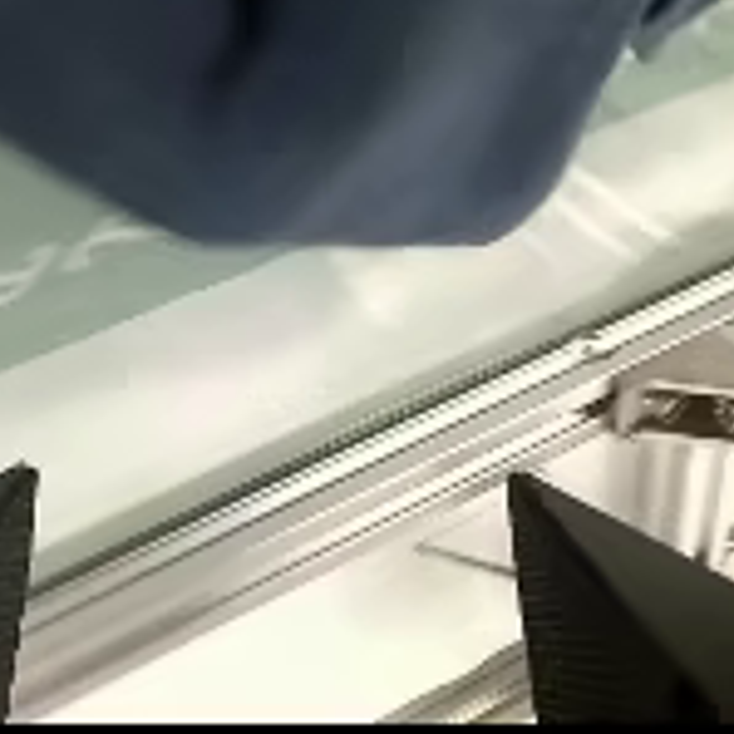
which farther the spot at (652, 687) or the spot at (588, 298): the spot at (588, 298)
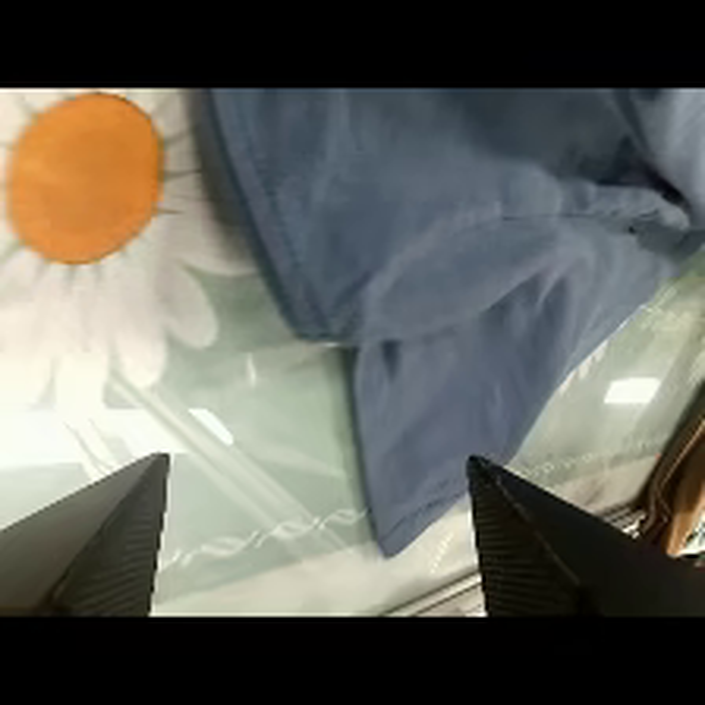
which farther the spot at (382, 369) or the spot at (372, 168): the spot at (382, 369)
